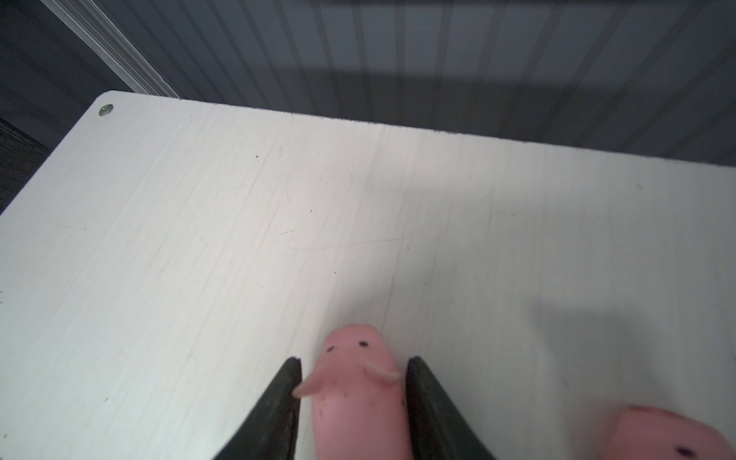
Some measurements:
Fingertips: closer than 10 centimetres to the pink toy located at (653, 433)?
yep
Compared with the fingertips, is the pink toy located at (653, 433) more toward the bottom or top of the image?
bottom
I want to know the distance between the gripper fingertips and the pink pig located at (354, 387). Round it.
2 centimetres
